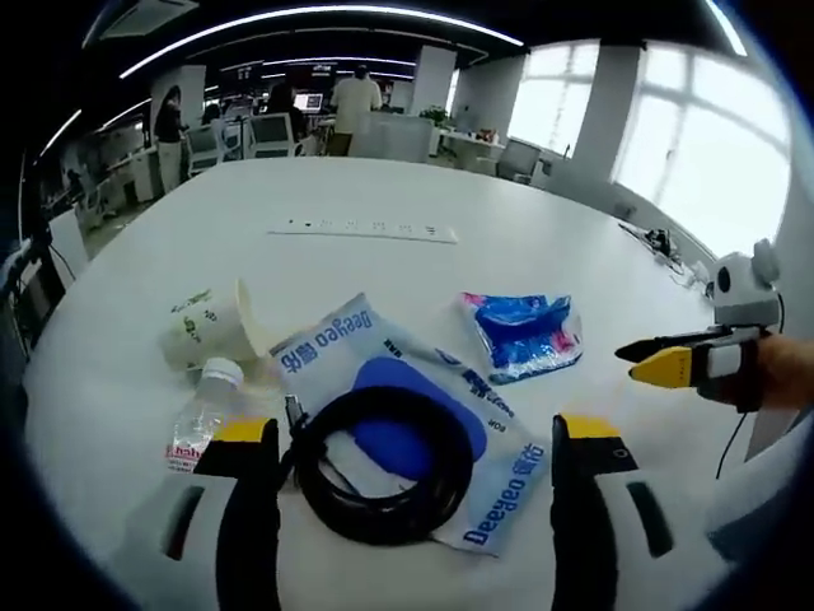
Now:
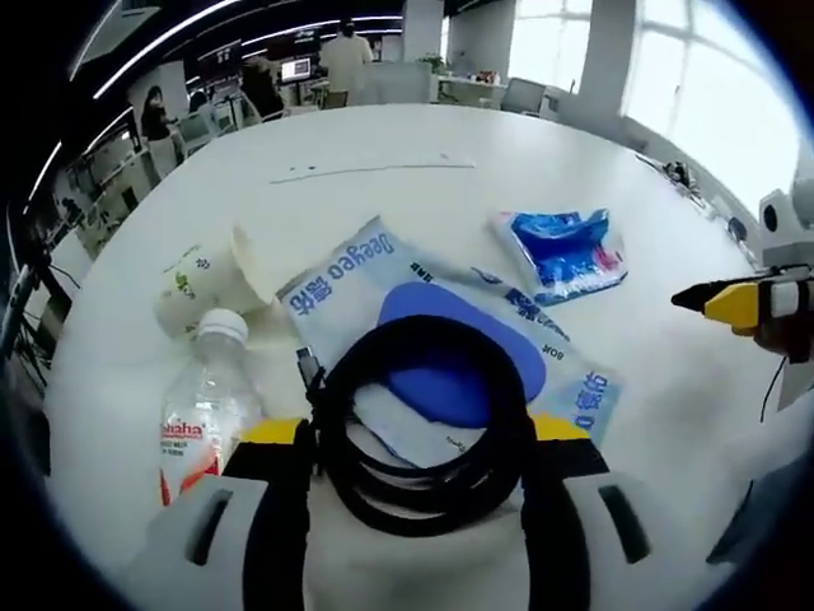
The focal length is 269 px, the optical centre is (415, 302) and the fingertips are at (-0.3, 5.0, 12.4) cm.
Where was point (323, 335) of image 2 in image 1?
[307, 391]
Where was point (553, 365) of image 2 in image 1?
[495, 437]
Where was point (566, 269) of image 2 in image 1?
[522, 352]
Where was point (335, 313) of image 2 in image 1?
[318, 375]
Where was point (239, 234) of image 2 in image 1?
[243, 292]
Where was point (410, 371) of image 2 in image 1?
[374, 428]
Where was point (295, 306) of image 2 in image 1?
[285, 364]
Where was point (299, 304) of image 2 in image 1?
[289, 363]
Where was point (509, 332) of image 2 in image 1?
[459, 407]
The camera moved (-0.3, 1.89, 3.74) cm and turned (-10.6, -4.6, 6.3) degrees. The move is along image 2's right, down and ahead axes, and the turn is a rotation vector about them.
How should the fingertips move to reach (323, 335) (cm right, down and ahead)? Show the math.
In image 1: (307, 391)
Lens distortion: too large to triangulate
Depth ≈ 15.4 cm
Right of the camera ≈ -5.5 cm
Down from the camera ≈ 2.0 cm
From the fingertips = (right, down, depth) - fingertips = (-5.5, 2.0, 15.4) - (-0.3, 5.0, 12.4) = (-5.2, -3.0, 3.0) cm
If I closed now, would that point be between the fingertips? no
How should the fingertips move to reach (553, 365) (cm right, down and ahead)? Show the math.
In image 1: (495, 437)
Lens distortion: too large to triangulate
Depth ≈ 14.9 cm
Right of the camera ≈ 8.7 cm
Down from the camera ≈ 4.0 cm
From the fingertips = (right, down, depth) - fingertips = (8.7, 4.0, 14.9) - (-0.3, 5.0, 12.4) = (9.0, -1.0, 2.5) cm
If I closed now, would that point be between the fingertips? no
